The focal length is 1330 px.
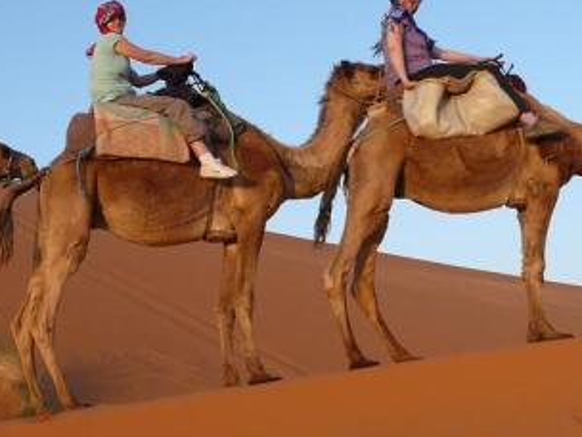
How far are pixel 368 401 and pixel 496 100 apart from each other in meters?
3.63

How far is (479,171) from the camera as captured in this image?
36.0ft

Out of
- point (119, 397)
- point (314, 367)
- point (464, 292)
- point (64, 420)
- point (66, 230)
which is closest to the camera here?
point (64, 420)

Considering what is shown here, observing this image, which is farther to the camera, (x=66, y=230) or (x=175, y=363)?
(x=175, y=363)

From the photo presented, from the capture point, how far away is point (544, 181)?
11112 mm

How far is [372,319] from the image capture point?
11276 mm

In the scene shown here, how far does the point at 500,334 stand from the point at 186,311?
25.5 ft

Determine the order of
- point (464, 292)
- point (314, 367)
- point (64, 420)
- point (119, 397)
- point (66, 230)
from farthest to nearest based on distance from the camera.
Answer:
point (464, 292)
point (314, 367)
point (119, 397)
point (66, 230)
point (64, 420)

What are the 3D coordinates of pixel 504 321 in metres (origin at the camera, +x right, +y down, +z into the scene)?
(4.27, 2.06, 27.18)

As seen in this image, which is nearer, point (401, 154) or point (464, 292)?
point (401, 154)

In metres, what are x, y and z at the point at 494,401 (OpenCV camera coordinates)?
(1.18, 1.06, 7.84)

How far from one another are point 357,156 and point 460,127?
0.94m

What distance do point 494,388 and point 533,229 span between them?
325 cm

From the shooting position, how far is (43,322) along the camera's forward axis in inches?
390

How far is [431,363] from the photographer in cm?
843

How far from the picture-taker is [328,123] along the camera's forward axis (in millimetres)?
11702

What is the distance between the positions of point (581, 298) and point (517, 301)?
643 centimetres

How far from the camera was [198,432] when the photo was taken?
787cm

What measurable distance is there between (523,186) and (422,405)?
3.71m

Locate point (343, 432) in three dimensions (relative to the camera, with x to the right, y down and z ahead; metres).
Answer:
(0.30, 1.21, 7.59)

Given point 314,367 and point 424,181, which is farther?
point 314,367

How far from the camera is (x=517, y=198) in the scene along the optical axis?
11.2 meters

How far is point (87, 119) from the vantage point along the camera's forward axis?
34.1 ft
